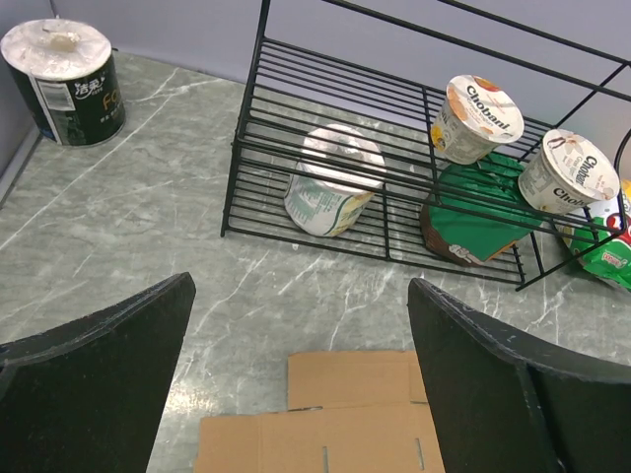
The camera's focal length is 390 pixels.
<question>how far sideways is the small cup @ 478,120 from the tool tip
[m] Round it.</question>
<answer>right: 0.17</answer>
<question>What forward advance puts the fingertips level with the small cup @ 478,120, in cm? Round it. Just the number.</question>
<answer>27</answer>
